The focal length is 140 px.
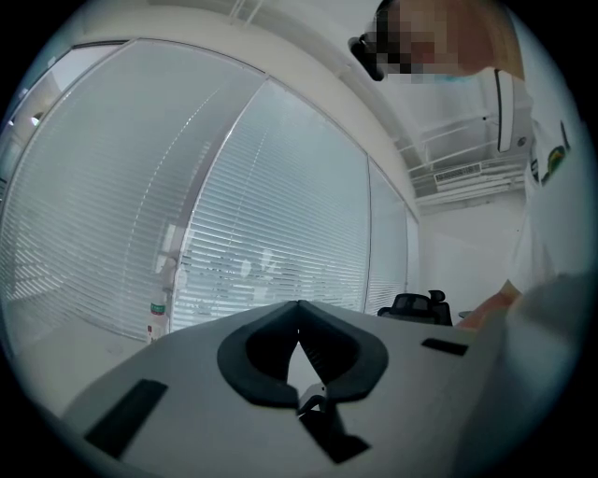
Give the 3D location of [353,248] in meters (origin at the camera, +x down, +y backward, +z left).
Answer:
(0.075, -0.888, -0.360)

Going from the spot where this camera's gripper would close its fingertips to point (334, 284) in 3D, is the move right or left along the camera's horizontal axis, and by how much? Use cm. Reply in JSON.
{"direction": "right", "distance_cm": 18.8}

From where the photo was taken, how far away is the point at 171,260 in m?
0.36

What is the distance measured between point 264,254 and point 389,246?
1229mm

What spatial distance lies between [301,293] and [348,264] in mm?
374

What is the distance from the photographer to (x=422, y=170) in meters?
2.17

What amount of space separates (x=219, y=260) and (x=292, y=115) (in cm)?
91.4

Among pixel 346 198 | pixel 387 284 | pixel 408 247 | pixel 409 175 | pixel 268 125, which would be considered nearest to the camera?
pixel 268 125

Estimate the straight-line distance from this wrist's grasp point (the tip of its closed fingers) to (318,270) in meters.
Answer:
0.60

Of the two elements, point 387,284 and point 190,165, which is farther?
point 387,284

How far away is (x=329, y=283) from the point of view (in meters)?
0.73

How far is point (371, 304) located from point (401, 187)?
1826 millimetres

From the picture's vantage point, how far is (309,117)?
0.80 m

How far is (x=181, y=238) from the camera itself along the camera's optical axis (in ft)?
1.25

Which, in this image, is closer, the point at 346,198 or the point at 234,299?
the point at 234,299

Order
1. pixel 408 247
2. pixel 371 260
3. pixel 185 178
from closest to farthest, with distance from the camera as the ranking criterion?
1. pixel 185 178
2. pixel 371 260
3. pixel 408 247

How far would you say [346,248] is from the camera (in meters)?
0.84

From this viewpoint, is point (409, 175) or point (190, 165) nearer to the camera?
point (190, 165)

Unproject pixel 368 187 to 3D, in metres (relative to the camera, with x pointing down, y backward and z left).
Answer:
(-0.439, -1.116, -0.607)

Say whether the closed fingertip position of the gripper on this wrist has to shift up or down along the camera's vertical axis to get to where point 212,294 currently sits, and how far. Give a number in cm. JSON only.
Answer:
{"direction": "down", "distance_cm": 14.3}

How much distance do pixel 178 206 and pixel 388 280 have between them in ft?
5.12

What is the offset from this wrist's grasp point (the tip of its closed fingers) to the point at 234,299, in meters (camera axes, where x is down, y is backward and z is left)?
(0.171, -0.351, 0.239)

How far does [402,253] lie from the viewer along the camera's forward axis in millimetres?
1482

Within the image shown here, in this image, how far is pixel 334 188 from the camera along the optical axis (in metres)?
0.83

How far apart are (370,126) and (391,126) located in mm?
783

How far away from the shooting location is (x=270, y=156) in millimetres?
603

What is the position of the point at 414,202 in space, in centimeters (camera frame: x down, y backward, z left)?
(-69.6, -227.0, -226.7)
